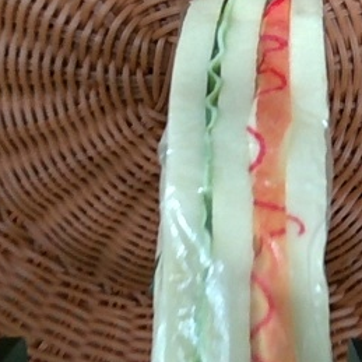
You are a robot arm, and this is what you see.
Question: how far away is point column 176, row 278 from the camera in this shot
In cm, please. Roughly is fine. Say it as you would aloud.
Answer: Sixteen centimetres.

Question: Compute the depth of point column 260, row 189 in camera coordinates. In cm, please. Roughly is fine. Say it as you would aloud.
Answer: Sixteen centimetres.

Question: Depth of point column 176, row 295 from the viewer in cm? Roughly is fine. Say it as you would aloud.
Answer: Sixteen centimetres.

Question: Find the depth of point column 59, row 111. In cm, please. Roughly is fine. Say it as you would aloud.
Answer: Twenty-three centimetres.

Question: Find which of point column 332, row 221 and point column 256, row 141 lies farther from the camera.
Answer: Point column 332, row 221.

Question: Depth to point column 58, row 186, please. In cm, please. Roughly is fine. Say it as you would aloud.
Answer: Twenty-five centimetres.

